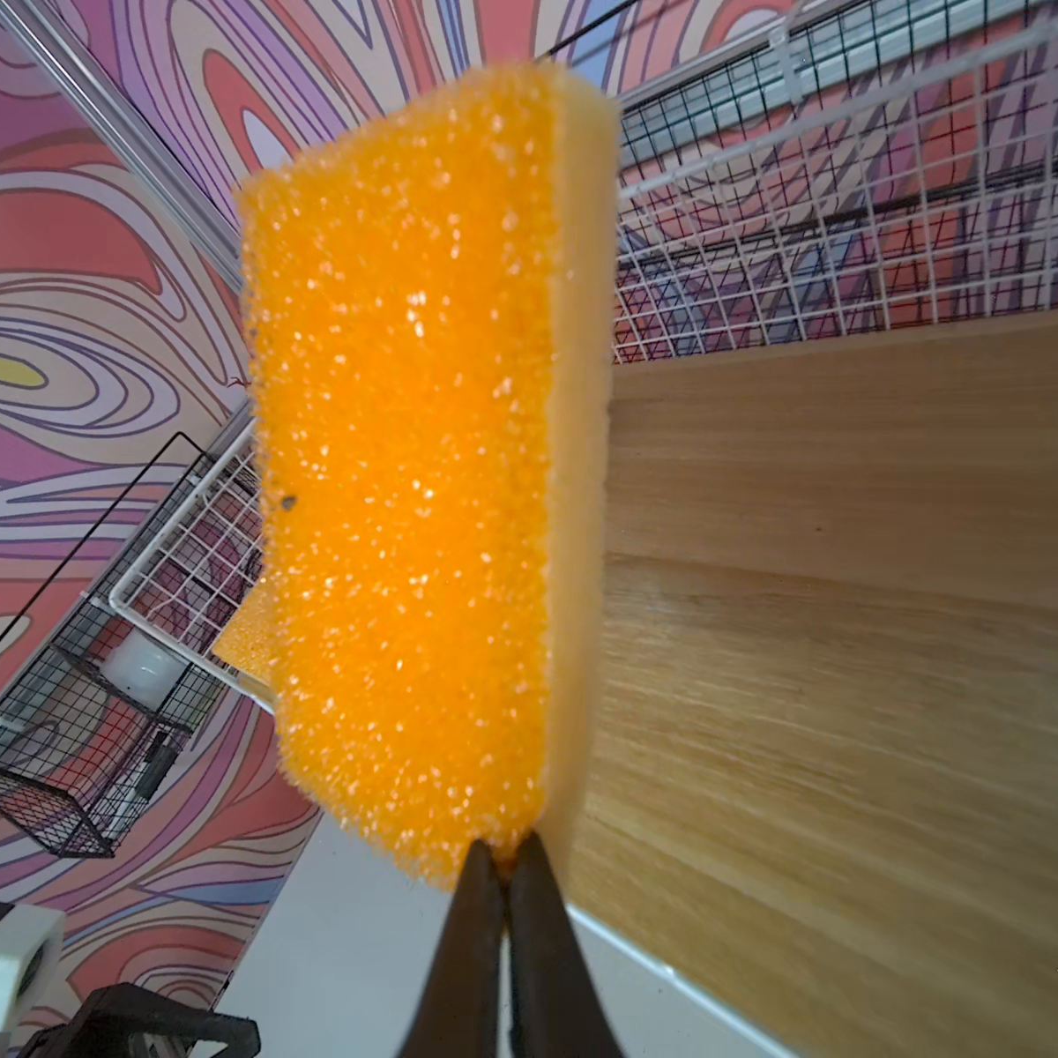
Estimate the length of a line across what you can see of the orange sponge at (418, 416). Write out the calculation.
Physical size: about 10.6 cm
Edge pixels: (394, 855), (437, 92)
Size in pixels = sqrt((437 - 394)^2 + (855 - 92)^2) = 764 px
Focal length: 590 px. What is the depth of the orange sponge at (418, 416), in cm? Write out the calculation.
Depth = focal length * physical size / size in pixels = 590 * 10.6 / 764 = 8.2 cm
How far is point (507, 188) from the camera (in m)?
0.071
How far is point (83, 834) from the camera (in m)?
0.560
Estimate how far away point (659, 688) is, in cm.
16.4
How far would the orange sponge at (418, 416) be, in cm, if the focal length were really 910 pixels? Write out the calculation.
Depth = focal length * physical size / size in pixels = 910 * 10.6 / 764 = 12.6 cm
